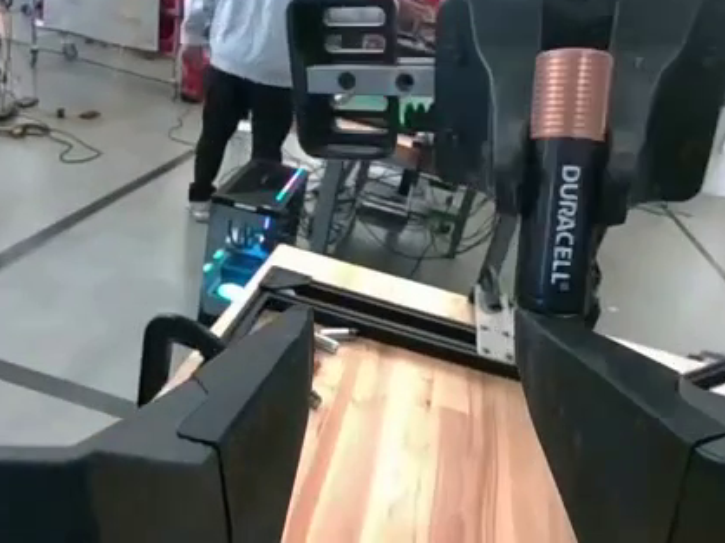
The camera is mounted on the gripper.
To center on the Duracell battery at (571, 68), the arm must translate right.
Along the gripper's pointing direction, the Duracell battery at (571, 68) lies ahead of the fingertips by 0.022 meters.
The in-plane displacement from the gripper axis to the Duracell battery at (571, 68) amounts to 0.030 meters to the right and 0.048 meters up.
